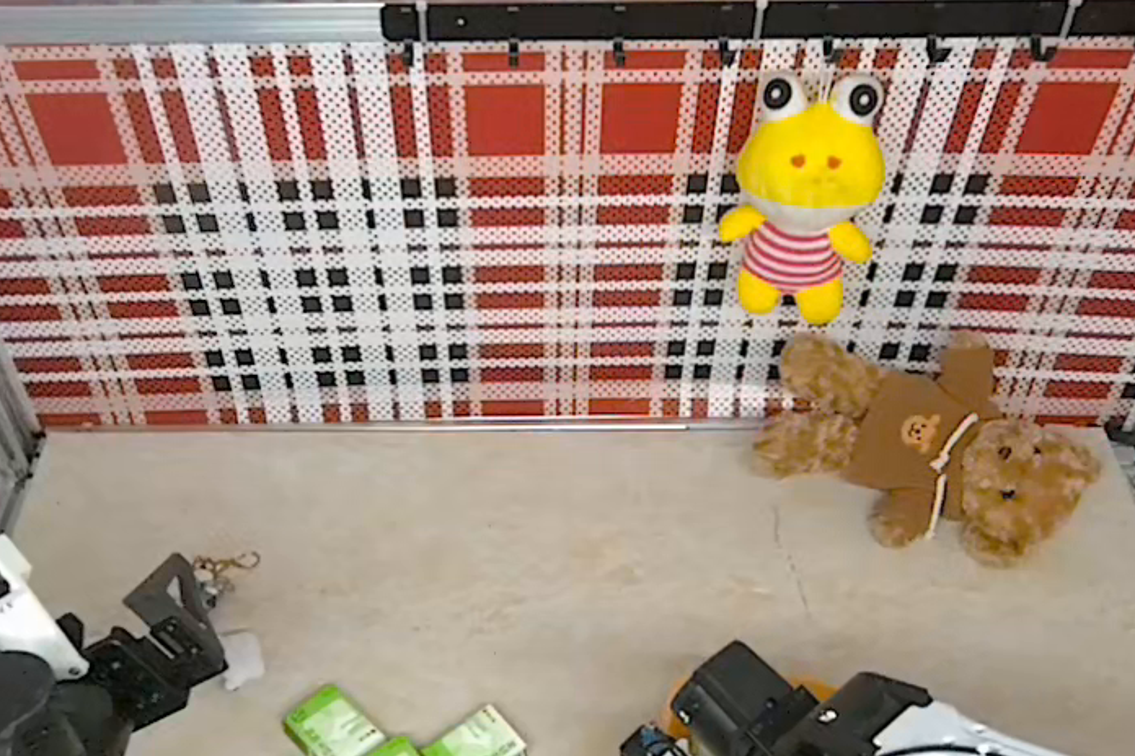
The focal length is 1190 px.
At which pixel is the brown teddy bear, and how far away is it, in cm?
(936, 452), 111.2 cm
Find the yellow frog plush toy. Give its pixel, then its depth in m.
(796, 235), 0.999 m
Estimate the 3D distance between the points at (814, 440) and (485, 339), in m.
0.345
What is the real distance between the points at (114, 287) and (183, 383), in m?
0.130
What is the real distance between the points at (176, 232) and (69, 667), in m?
0.563
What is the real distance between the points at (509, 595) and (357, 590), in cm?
14.4
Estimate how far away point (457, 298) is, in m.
1.172
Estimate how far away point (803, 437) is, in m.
1.131
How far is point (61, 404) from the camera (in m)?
1.262
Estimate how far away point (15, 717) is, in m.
0.560
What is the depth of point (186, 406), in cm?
126.2
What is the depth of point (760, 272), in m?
1.035
